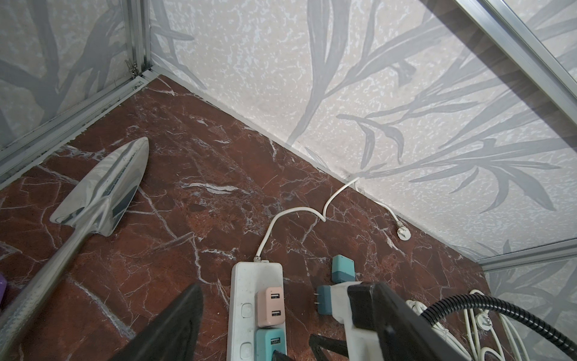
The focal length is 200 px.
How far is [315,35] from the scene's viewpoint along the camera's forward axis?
38.1 centimetres

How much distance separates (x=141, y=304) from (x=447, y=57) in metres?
0.598

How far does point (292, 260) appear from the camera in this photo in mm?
385

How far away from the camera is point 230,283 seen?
317 millimetres

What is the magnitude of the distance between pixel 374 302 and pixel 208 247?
294mm

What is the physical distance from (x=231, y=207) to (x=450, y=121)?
0.488 m

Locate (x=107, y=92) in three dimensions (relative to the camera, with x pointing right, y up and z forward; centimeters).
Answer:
(-37.8, 17.1, 42.5)

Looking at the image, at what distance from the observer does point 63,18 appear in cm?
30.8

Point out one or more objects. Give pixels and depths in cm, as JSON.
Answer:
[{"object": "shiny metal trowel", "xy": [102, 187], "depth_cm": 28.6}, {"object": "pale pink plug", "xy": [271, 306], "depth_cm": 25.8}]

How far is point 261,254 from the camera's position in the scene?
363 millimetres

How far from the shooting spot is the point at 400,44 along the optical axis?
0.363 meters

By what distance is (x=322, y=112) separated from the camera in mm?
485

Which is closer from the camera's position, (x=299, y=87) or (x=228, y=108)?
(x=299, y=87)

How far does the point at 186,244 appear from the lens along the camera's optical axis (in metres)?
0.315

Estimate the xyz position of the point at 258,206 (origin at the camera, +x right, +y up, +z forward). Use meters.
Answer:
(-0.057, -0.052, 0.408)

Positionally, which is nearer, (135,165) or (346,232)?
(135,165)

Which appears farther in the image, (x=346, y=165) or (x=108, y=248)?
(x=346, y=165)

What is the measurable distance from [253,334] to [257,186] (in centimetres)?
24.0
